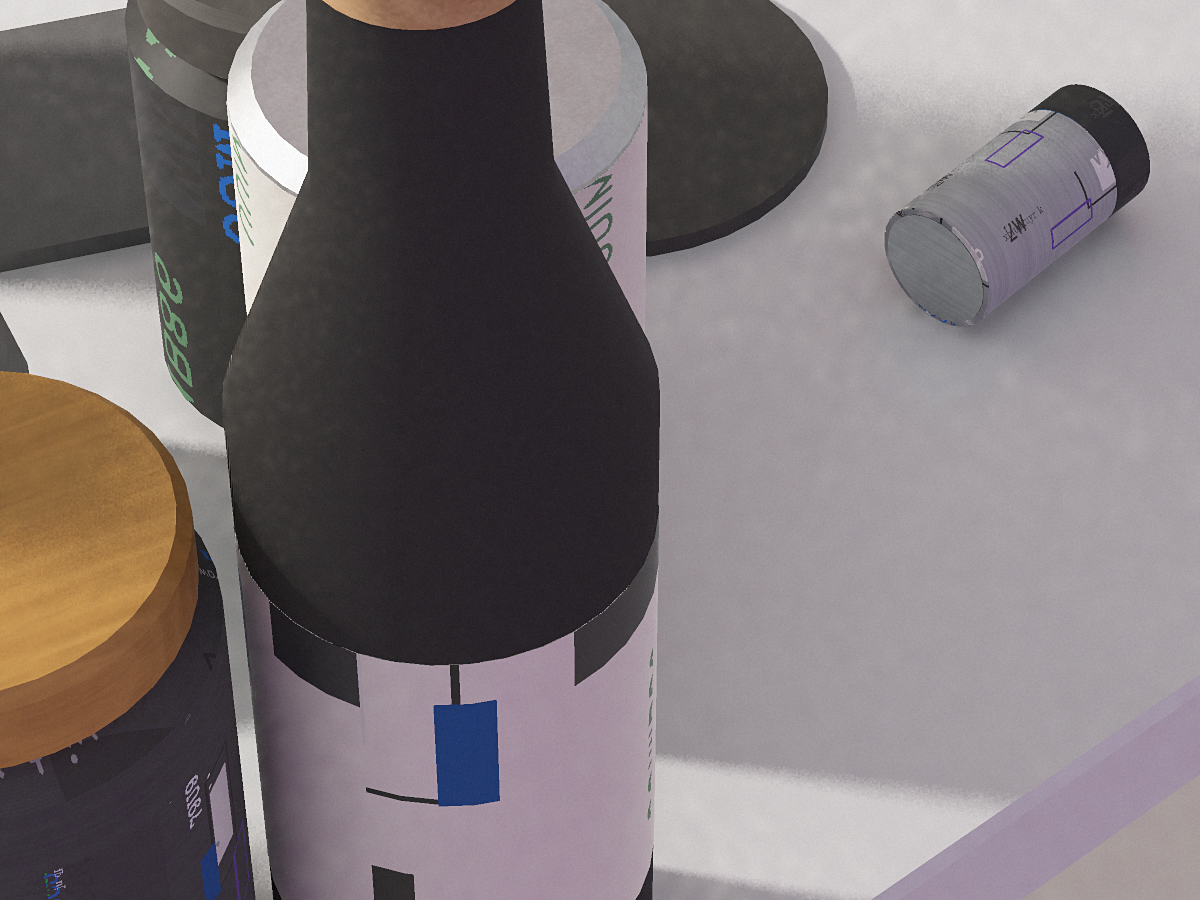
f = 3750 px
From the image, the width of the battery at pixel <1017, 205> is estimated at 25 millimetres.
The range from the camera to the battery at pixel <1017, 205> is 709 millimetres.
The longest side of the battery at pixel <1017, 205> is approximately 56 millimetres.
